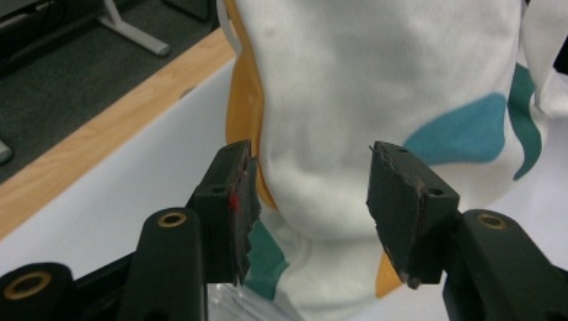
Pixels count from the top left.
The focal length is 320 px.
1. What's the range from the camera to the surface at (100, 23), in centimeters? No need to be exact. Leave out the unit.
159
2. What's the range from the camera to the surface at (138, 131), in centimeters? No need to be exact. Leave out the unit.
36
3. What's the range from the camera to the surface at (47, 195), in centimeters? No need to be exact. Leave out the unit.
31
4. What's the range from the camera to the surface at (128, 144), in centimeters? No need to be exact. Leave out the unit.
33
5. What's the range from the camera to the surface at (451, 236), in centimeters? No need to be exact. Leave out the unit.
7
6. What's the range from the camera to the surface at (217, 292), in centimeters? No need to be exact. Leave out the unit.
24
